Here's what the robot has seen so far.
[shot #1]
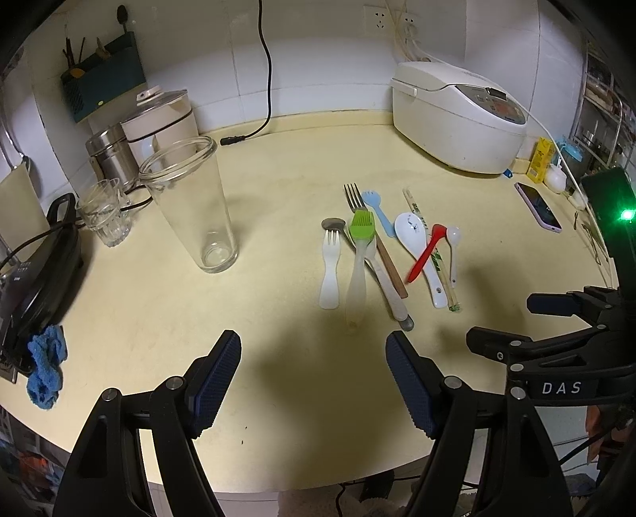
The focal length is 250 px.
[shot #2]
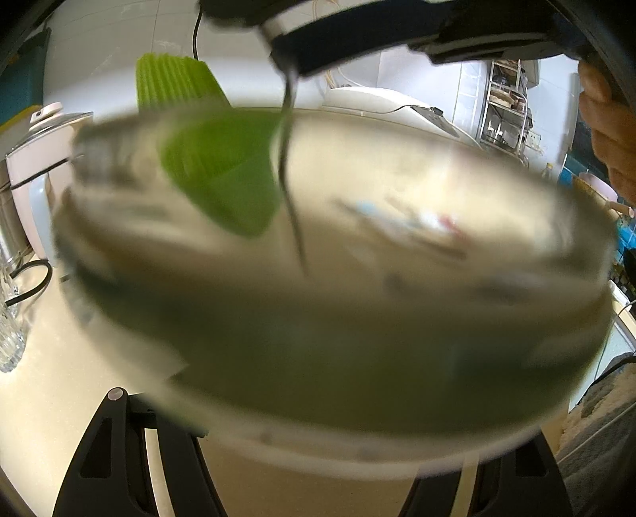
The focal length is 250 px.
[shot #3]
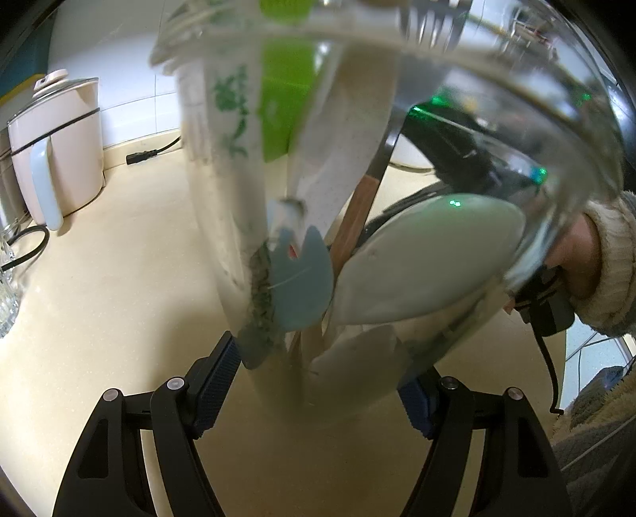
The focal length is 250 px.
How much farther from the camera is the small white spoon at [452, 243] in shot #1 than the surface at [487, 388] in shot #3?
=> 15.4 cm
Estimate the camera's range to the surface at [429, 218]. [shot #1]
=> about 33.5 cm
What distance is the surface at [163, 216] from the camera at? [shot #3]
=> about 23.8 cm
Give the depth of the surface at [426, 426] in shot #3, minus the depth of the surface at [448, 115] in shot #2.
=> -43.7 cm
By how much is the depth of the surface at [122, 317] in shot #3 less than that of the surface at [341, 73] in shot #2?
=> 36.6 cm
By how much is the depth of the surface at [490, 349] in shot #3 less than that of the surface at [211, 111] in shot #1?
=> 32.4 cm
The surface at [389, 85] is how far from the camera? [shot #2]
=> about 57.9 cm
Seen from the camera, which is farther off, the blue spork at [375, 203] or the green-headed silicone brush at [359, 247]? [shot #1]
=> the blue spork
